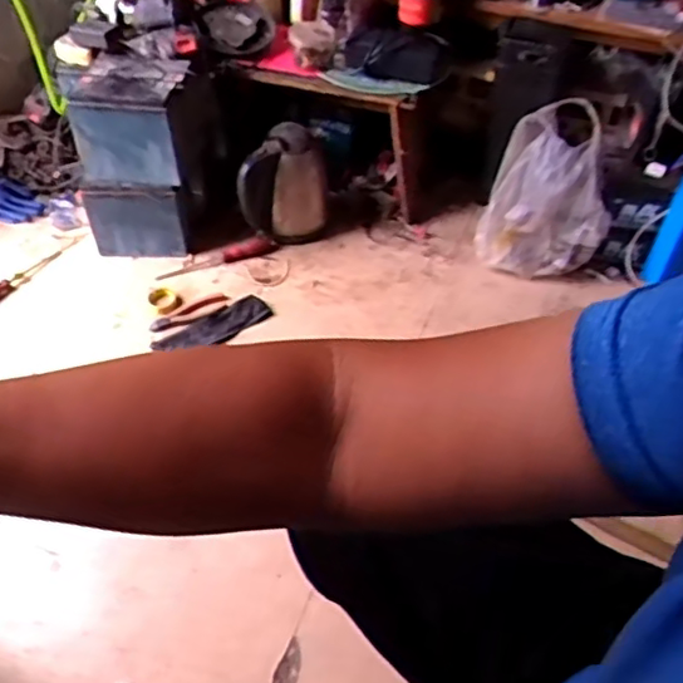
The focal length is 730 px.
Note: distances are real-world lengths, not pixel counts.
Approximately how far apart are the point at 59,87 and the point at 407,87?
2.331 ft

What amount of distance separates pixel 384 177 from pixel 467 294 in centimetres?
36.4

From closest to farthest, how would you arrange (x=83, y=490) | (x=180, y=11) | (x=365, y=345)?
(x=83, y=490), (x=365, y=345), (x=180, y=11)

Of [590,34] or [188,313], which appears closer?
[188,313]

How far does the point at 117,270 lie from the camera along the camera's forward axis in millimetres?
1446

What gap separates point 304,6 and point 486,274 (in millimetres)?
703

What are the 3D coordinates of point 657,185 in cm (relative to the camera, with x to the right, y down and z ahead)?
(61.5, -30.5, 142.4)

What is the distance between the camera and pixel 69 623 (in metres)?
0.980

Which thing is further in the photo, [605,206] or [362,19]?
[362,19]

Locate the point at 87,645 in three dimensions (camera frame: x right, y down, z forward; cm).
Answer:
(-33.4, 40.0, 95.9)

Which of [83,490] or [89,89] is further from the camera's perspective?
[89,89]

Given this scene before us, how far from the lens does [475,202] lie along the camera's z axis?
1744 mm

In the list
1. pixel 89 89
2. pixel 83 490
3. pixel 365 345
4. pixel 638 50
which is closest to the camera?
pixel 83 490

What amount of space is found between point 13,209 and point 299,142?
635mm

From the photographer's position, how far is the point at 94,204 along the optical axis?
1.416 m

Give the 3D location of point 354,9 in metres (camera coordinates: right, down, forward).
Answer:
(0.028, -0.711, 1.565)

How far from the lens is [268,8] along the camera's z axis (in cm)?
160.4

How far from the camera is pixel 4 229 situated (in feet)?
5.036

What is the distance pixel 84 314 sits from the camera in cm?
136.7

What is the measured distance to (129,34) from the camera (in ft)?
4.749

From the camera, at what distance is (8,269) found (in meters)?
1.451

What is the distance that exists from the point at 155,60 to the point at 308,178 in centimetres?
35.6

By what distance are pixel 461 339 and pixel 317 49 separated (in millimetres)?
1271
